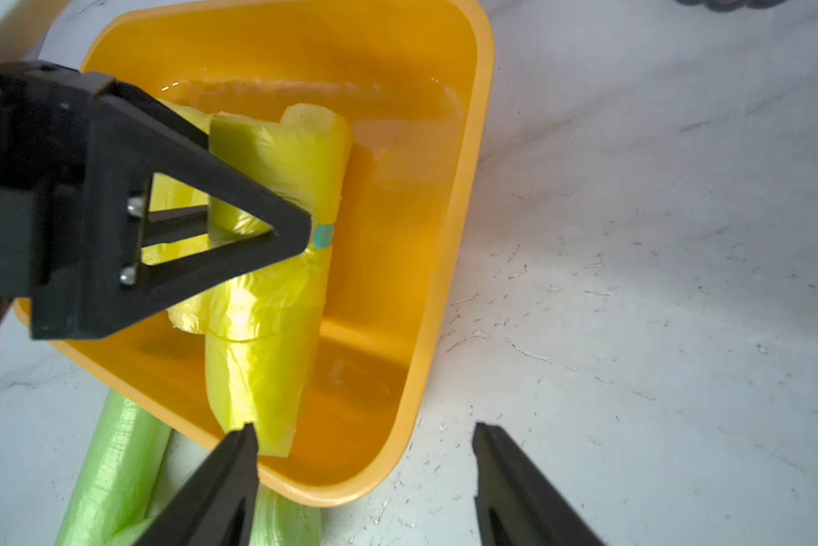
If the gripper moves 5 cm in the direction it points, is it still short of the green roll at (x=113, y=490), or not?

yes

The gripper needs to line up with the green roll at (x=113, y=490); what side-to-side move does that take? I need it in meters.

Something like 0.169 m to the left.

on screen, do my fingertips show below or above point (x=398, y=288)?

In the picture, the fingertips are below point (x=398, y=288).

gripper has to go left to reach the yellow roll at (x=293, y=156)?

yes

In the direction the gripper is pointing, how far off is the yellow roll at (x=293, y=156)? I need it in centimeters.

Still 9.7 cm.

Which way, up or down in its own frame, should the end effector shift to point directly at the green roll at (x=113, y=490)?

Go down.

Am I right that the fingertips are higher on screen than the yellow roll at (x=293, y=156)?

No.

